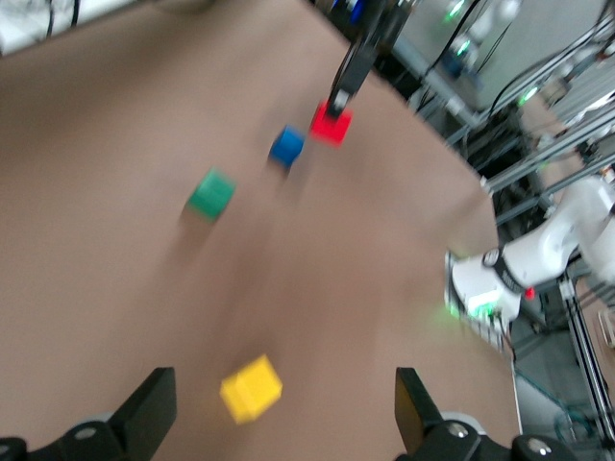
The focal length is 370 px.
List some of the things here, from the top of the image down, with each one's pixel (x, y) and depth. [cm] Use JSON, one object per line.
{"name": "blue cube", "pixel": [288, 145], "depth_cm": 74.4}
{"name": "green cube", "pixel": [213, 194], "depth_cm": 56.0}
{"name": "yellow cube", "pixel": [246, 394], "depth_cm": 45.1}

